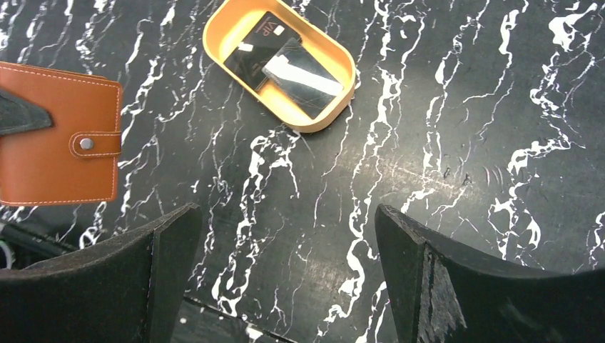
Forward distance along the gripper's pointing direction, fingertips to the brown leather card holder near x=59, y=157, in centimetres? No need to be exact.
8

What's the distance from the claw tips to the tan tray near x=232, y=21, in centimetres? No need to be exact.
33

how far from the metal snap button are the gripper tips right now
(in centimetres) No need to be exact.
20

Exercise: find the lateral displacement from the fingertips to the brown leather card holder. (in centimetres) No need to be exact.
left 18

